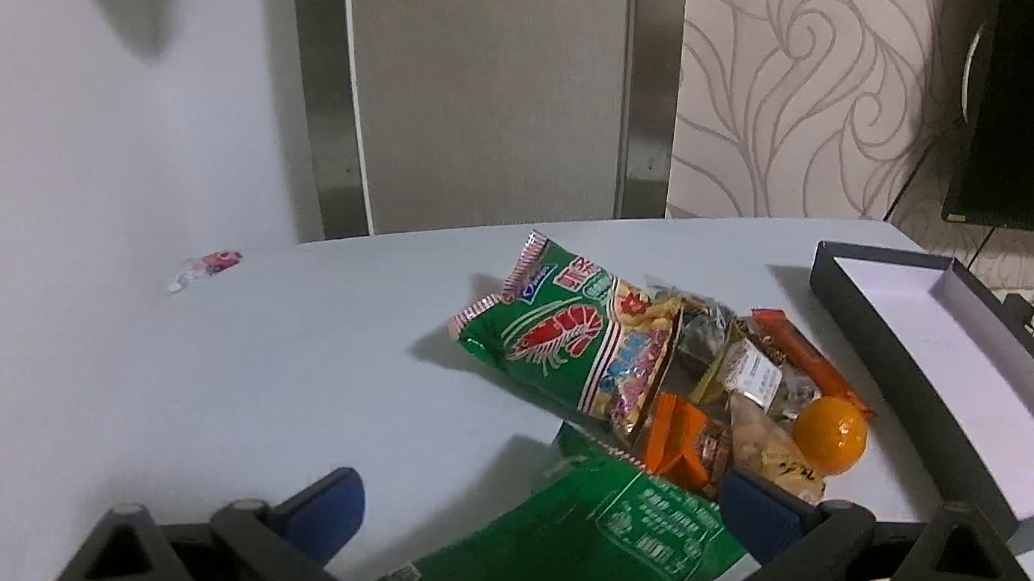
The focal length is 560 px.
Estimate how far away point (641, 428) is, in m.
0.28
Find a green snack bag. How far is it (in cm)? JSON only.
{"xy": [564, 327], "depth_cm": 29.7}
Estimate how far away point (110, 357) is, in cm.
34.4
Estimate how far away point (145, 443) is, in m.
0.28
